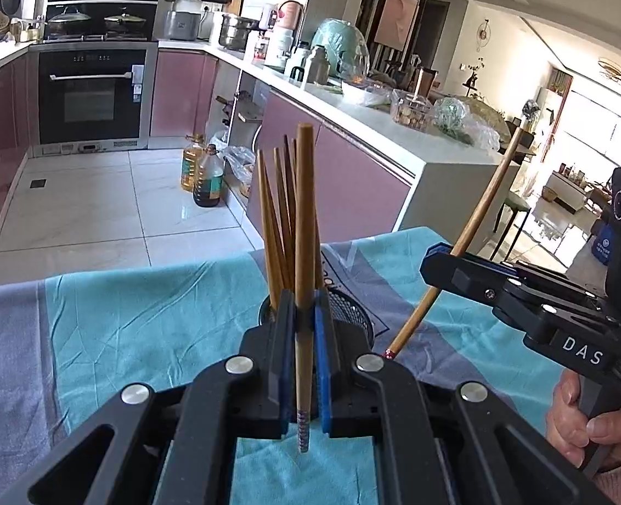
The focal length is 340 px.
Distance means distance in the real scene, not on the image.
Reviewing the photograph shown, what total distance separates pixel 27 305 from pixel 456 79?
496.1 centimetres

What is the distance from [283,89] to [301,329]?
1.204m

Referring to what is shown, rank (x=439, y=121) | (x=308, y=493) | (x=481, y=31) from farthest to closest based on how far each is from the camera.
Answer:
1. (x=481, y=31)
2. (x=439, y=121)
3. (x=308, y=493)

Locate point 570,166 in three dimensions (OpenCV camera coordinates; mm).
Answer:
(4265, -1237, 4179)

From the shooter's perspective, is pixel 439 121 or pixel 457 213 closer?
pixel 457 213

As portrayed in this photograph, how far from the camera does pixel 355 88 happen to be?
1.019 metres

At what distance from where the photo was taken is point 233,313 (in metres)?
0.354

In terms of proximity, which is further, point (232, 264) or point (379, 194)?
point (379, 194)

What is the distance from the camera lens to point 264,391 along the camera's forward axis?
0.258ft

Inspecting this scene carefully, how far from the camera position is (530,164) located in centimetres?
450.4

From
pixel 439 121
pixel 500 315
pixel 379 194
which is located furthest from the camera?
pixel 439 121

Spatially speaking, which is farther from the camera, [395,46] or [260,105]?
[395,46]

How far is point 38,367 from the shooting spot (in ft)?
0.722

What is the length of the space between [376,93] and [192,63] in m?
1.534

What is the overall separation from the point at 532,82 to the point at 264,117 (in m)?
6.110

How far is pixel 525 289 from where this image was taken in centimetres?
13.8

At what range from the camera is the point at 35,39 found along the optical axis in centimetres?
133.1

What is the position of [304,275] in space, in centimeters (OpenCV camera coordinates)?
(-0.2, 0.8, 11.8)

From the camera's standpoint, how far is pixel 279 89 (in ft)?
3.831

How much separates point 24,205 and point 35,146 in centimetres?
61.2

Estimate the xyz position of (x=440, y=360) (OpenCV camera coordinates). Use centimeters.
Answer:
(15.4, 13.1, 36.8)

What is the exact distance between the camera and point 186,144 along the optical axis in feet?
7.465

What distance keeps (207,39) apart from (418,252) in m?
2.324
